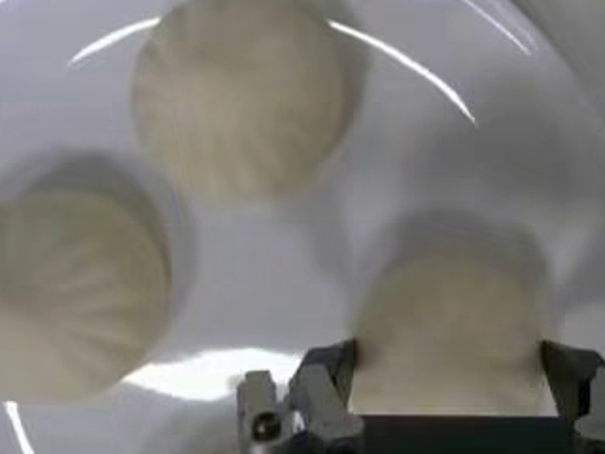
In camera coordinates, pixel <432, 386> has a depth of 22 cm.
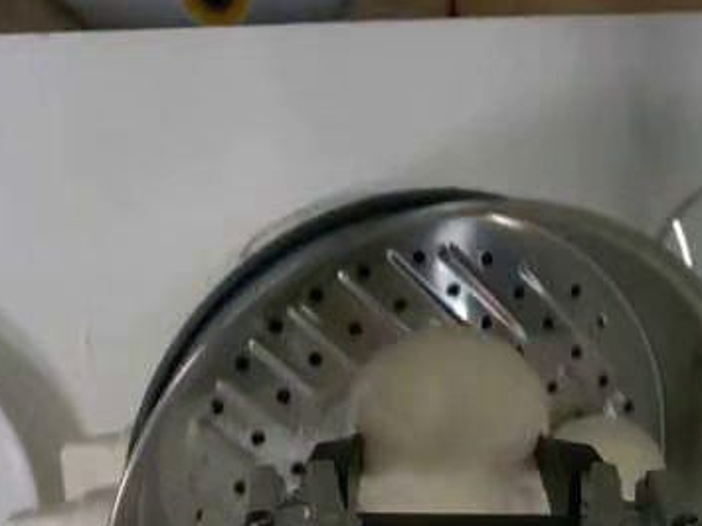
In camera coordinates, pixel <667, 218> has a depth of 52 cm.
